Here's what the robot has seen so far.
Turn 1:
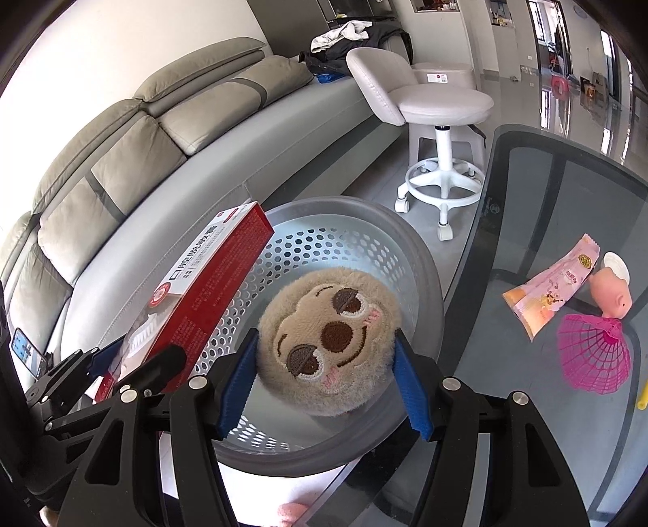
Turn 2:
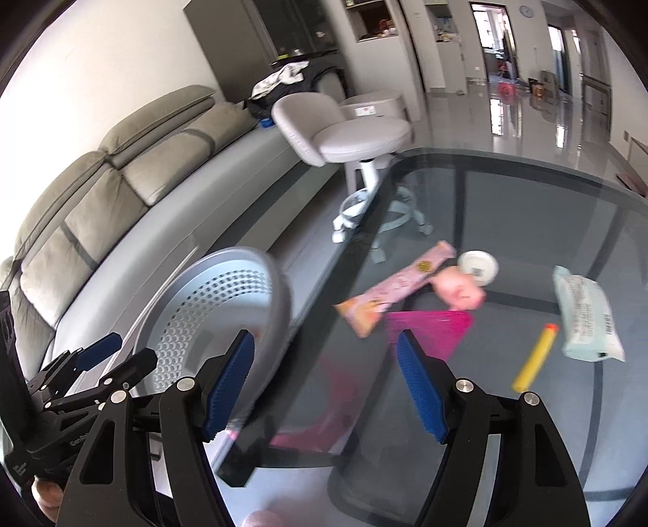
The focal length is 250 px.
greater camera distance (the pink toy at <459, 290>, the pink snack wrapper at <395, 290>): The pink snack wrapper
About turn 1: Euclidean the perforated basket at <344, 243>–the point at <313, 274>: 16.6cm
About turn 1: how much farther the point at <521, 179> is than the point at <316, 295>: 10.7cm
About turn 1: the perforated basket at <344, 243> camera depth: 28.2cm
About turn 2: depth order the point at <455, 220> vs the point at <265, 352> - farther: The point at <455, 220>
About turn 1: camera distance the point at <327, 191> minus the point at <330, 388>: 63.3cm
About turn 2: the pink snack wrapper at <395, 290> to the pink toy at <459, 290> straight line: 5.8cm
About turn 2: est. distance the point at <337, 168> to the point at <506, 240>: 101.4cm
